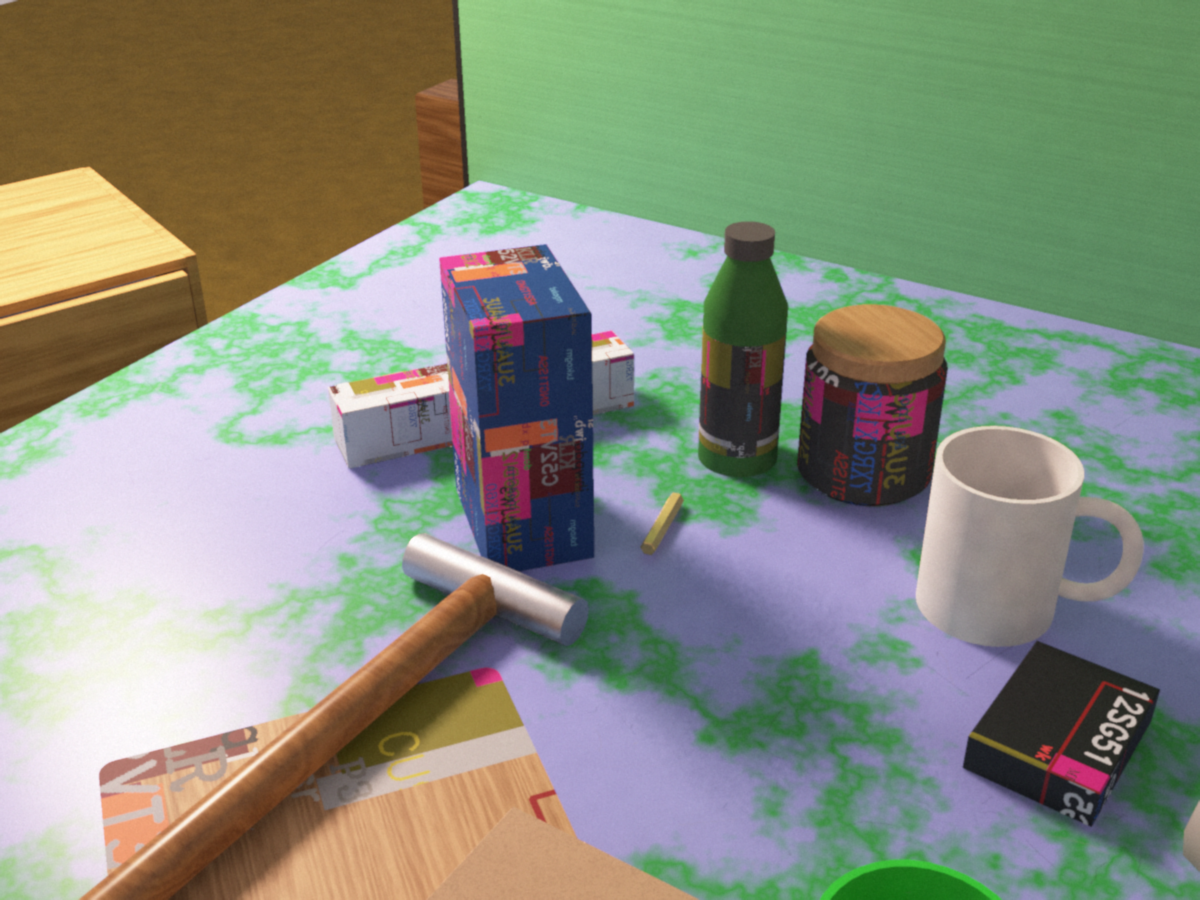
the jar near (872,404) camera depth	31.6 inches.
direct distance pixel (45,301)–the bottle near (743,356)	30.1 inches.
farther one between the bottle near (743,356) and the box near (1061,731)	The bottle.
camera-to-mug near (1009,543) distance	27.5 inches.
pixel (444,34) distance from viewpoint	188.6 inches.
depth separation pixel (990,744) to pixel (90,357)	26.8 inches.
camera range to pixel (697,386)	38.4 inches.
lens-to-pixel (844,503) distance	33.5 inches.
